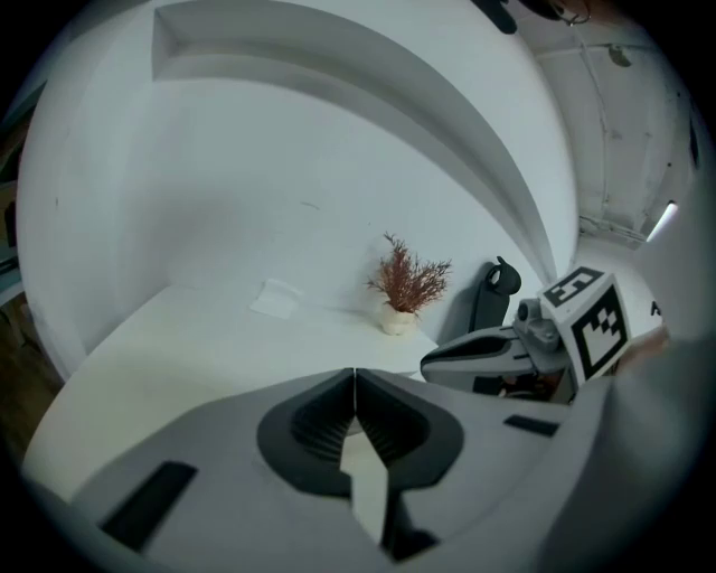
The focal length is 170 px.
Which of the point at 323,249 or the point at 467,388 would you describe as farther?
the point at 323,249

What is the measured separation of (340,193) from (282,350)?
39.4cm

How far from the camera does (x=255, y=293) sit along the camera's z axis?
16.35 inches

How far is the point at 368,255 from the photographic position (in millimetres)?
498

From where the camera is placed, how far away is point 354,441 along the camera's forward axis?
0.17 metres

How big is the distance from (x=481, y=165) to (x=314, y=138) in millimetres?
657

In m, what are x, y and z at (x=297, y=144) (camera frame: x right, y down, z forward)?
(-0.145, -0.339, 0.320)

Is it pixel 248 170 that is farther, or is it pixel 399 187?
pixel 399 187

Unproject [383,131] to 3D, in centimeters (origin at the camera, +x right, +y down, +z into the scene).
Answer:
(7.1, -43.4, 37.0)

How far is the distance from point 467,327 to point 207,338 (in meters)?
1.16

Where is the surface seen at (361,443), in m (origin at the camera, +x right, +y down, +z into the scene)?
(0.005, 0.200, 0.169)

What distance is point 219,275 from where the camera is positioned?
363 mm

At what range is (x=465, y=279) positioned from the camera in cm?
72.5

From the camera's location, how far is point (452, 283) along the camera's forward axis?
69.4 cm

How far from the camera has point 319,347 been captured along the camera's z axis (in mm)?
338

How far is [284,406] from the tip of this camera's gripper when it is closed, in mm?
67

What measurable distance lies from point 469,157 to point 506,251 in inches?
24.63

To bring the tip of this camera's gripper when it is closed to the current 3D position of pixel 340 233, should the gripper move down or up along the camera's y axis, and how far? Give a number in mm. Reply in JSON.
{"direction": "up", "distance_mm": 198}

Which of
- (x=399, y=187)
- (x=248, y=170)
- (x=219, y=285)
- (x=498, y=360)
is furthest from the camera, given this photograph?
(x=399, y=187)

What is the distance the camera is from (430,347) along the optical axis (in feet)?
1.58

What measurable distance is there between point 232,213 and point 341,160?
299mm

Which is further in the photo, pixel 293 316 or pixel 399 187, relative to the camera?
pixel 399 187

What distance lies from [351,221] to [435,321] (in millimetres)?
602

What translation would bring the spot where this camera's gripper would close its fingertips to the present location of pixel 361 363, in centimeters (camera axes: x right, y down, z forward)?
(0.1, 10.7, 22.4)

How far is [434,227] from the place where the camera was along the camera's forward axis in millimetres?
549

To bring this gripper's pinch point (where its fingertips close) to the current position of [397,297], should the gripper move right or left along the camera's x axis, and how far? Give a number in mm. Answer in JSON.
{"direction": "right", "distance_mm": 102}

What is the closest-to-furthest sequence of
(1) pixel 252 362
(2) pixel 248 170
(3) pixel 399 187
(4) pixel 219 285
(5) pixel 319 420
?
1. (5) pixel 319 420
2. (1) pixel 252 362
3. (2) pixel 248 170
4. (4) pixel 219 285
5. (3) pixel 399 187
